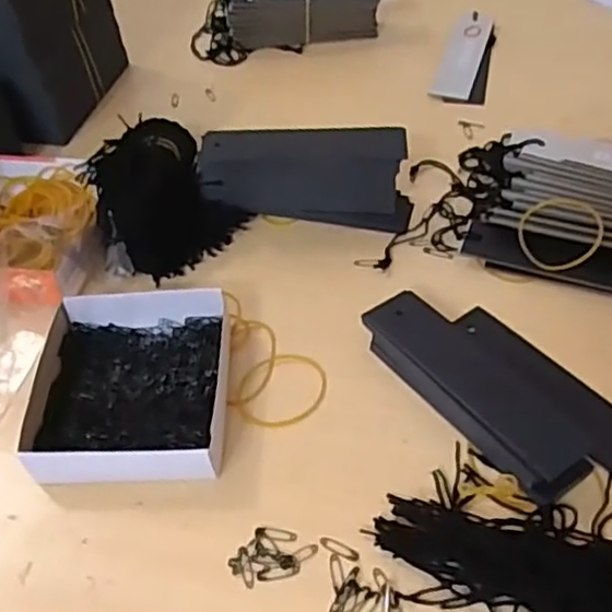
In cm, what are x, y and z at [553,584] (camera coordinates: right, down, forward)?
(10.3, 11.6, 30.2)

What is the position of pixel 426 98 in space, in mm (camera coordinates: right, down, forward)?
(95, -163, 571)

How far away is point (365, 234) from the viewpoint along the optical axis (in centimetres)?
46.9

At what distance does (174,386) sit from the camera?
38.7cm

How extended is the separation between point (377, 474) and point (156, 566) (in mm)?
113

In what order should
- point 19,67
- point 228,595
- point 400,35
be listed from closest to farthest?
point 228,595 → point 19,67 → point 400,35

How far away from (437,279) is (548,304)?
0.212 ft

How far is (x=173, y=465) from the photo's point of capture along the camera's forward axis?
354 mm

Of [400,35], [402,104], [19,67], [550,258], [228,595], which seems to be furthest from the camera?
[400,35]

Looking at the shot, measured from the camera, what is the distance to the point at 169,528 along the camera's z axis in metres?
0.342

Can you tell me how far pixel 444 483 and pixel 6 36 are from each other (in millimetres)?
412

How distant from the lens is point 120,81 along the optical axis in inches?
24.48

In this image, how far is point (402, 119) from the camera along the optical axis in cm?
55.2

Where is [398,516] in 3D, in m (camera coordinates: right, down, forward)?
(0.043, 0.098, 0.335)

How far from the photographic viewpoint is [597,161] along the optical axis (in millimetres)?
489

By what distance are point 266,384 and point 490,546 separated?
14.2cm

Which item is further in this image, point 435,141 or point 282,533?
point 435,141

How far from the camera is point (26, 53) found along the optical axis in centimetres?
49.8

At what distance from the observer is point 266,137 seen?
0.459m

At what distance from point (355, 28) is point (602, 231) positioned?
1.043 feet

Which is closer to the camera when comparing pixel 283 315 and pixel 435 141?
pixel 283 315

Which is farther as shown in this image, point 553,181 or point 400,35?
point 400,35

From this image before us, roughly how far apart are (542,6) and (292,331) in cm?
43.8
